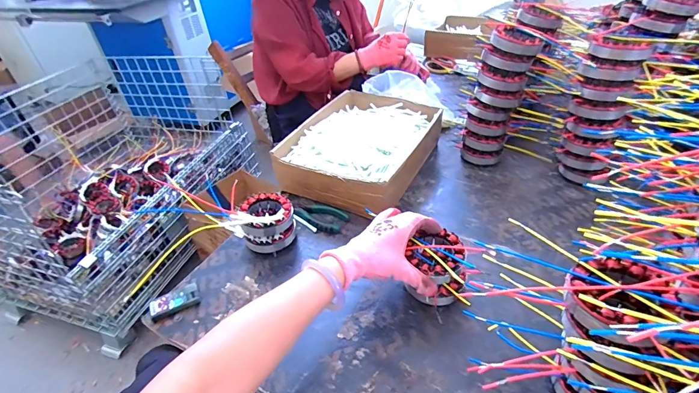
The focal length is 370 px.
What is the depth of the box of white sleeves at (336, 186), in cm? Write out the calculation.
Edge pixels: (271, 150), (433, 150)
Actual size ≈ 34.1 cm
Size in the image = 433 - 271 = 162 px
Depth = focal length · actual size / size in the image = 370 · 34.1 / 162 = 77.9 cm
